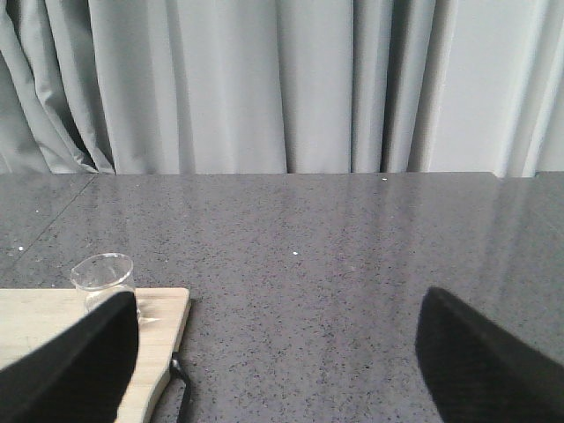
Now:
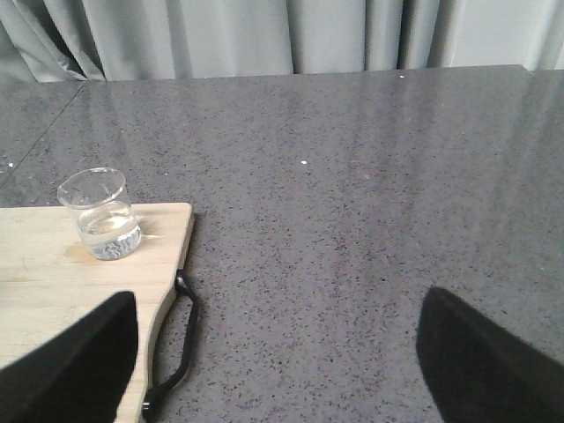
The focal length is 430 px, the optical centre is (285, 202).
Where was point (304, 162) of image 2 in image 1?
[295, 253]
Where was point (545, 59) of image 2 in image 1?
[512, 167]
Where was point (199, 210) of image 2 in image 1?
[196, 295]
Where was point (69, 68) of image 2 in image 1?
[83, 162]
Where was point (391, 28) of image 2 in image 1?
[374, 137]
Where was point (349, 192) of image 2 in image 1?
[336, 282]
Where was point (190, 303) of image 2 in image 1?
[183, 386]
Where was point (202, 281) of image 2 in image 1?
[195, 364]
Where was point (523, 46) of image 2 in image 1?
[492, 156]
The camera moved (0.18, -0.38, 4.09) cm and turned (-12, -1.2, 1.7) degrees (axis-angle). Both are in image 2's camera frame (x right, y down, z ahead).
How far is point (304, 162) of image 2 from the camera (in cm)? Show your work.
Same point in image 1: (295, 253)
Lens distortion: small
Corrected for the turn = (295, 253) rotated by (12, 1.2, -1.7) degrees = (304, 162)
Parallax in x = 304 - 304 = 0 px, too small to triangulate
Estimated depth ~ 48.1 cm
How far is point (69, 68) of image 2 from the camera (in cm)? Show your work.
Same point in image 1: (83, 162)
Lens distortion: small
Corrected for the turn = (83, 162) rotated by (12, 1.2, -1.7) degrees = (83, 75)
Parallax in x = 83 - 69 = 14 px
Pixels from centre = 83 - 285 = -202 px
Depth = (focal length * move right - pixels from centre * move ahead) / parallax = (430 * 0.18 - (-202) * 4.09) / 14 = (77.4 - (-826.18)) / 14 = 903.58 / 14 = 64.5 cm
